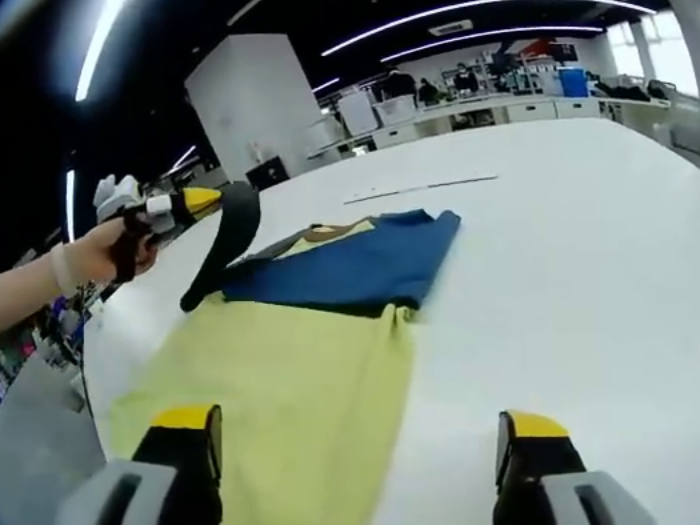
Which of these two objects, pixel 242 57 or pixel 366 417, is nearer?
pixel 366 417

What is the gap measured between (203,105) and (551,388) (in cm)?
362.3

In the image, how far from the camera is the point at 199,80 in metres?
2.453

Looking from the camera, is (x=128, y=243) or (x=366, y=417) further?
(x=128, y=243)

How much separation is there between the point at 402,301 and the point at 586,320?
135 mm

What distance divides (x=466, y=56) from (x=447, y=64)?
18.05 inches

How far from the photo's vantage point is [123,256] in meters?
0.258

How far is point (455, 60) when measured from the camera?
174.31 inches

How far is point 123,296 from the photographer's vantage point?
0.862 meters

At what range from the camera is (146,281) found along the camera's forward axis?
2.754ft

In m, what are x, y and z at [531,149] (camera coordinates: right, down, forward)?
(0.361, -0.233, 0.448)

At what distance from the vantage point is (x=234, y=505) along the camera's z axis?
10.8cm

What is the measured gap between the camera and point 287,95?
2668 millimetres

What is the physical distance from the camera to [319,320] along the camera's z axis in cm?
24.2

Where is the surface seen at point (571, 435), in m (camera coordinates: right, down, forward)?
(0.104, 0.079, 0.082)

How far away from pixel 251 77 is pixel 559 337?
320.8 centimetres

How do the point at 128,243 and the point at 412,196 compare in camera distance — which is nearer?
the point at 128,243
